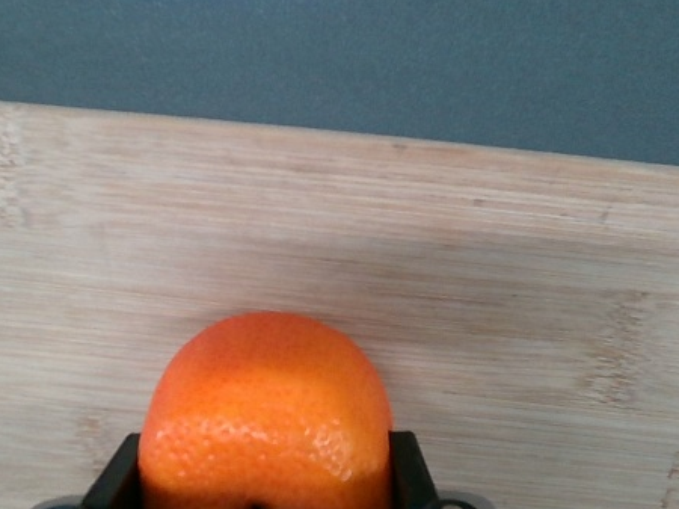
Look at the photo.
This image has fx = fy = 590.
Q1. Check which of point (12,423) and point (320,490) is farther from the camera.
1) point (320,490)
2) point (12,423)
A1. 2) point (12,423)

Q2. Is point (35,420) more remote from the camera than the orange at (266,452)?
1) Yes
2) No
A2. 1) Yes

Q3. Compute the depth of point (657,123) in camera coordinates.
1) 0.122 metres
2) 0.061 metres
3) 0.173 metres
4) 0.086 metres
A3. 3) 0.173 metres

